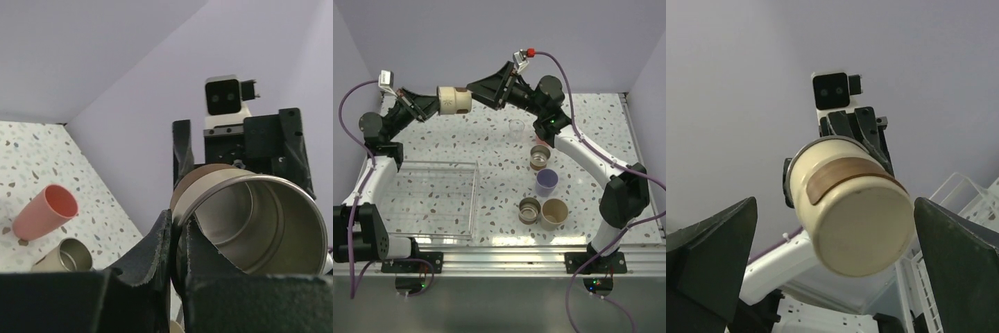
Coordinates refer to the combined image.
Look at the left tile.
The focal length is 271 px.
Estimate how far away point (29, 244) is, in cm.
52.2
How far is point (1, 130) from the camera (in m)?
0.643
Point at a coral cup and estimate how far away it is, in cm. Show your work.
Pixel: (44, 211)
Endpoints: (33, 198), (54, 229)
Size in pixels = √((54 − 33)² + (229 − 198)²) = 37 px
Physical size ≈ 6.9 cm
Depth = focal length × physical size ÷ size in pixels = 271 × 6.9 ÷ 37 = 50.5 cm
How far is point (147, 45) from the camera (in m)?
0.850
